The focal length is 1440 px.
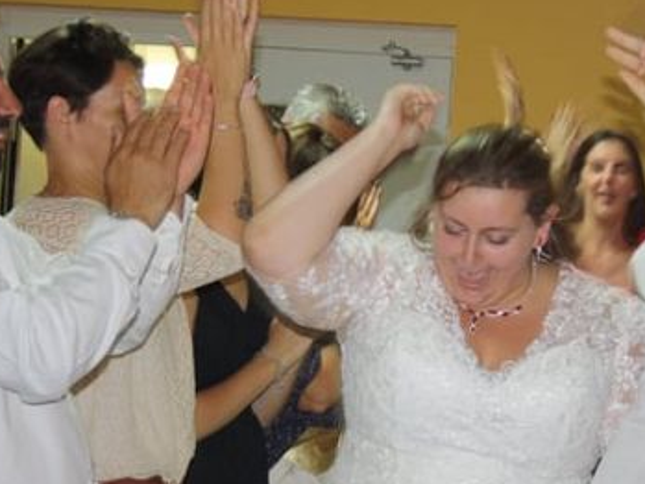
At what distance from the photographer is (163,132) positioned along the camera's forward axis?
2.30m

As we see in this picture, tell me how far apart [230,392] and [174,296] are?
467 mm

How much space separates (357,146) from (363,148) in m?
0.01

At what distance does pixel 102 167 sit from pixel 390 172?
10.0 ft

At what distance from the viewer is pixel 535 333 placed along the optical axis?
8.57 feet

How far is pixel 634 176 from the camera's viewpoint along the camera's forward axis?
4039 millimetres

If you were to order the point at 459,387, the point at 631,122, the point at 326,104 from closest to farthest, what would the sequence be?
the point at 459,387 < the point at 326,104 < the point at 631,122

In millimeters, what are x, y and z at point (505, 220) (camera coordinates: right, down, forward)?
(331, -38, 2589)

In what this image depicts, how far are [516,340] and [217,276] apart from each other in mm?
563

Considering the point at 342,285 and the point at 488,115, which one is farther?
the point at 488,115

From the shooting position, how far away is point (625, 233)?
13.1ft

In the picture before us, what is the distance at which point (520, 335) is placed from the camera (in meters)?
2.62

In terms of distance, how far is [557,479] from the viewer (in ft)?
8.33

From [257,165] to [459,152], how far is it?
37 centimetres

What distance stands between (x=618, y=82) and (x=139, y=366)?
3.33 meters

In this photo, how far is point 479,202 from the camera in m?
2.58

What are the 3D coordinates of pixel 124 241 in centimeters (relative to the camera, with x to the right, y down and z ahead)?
(-29, 0, 212)

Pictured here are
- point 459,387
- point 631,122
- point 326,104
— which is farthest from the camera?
point 631,122

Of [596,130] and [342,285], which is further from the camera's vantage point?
[596,130]

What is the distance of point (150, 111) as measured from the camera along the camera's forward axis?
246cm

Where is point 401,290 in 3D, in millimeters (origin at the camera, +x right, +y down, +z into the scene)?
(146, 90, 2630)

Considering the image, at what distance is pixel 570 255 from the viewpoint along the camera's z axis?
9.22 feet

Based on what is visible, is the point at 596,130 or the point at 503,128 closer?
the point at 503,128
